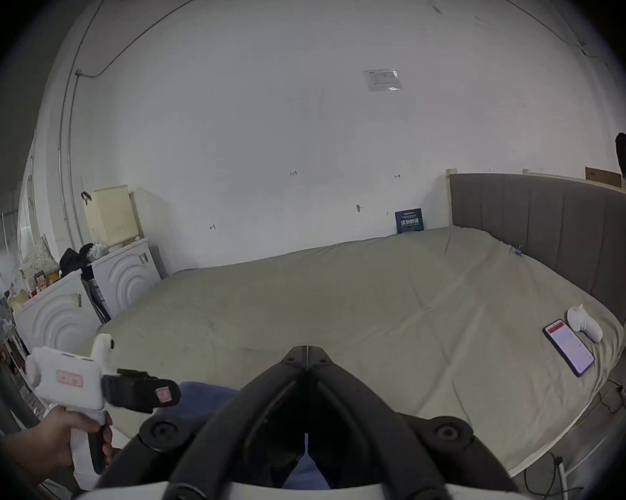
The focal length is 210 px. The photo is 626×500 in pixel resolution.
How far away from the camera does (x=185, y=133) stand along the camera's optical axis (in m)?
1.135

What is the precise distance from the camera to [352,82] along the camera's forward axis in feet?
3.161

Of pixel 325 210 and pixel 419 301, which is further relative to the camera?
pixel 325 210

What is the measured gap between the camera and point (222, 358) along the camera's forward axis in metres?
0.431

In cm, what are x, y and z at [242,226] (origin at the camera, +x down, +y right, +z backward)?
(-15.9, -46.2, -129.5)

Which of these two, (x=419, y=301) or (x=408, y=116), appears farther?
(x=408, y=116)

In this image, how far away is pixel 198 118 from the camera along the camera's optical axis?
1.099 metres

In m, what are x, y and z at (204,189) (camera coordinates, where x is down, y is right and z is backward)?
(-0.420, -0.738, -1.245)

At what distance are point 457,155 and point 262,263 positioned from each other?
139.3cm

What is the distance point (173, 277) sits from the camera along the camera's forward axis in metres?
1.232

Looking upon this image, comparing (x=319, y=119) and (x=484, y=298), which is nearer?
(x=484, y=298)

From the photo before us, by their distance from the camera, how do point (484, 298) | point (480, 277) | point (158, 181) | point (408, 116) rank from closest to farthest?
1. point (484, 298)
2. point (480, 277)
3. point (408, 116)
4. point (158, 181)

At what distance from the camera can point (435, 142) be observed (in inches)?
40.09

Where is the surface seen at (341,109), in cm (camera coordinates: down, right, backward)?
(-83.1, 17.2, -102.8)

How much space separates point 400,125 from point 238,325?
1.311m

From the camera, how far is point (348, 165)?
1131mm

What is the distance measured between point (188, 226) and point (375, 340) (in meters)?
1.455

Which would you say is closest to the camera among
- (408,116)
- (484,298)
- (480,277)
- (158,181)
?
(484,298)

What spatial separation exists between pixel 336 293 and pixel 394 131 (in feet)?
3.353

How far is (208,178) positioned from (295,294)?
1050mm

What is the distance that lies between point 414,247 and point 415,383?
2.268 ft

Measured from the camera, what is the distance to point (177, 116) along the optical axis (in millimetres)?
1097

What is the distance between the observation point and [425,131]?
3.305 ft
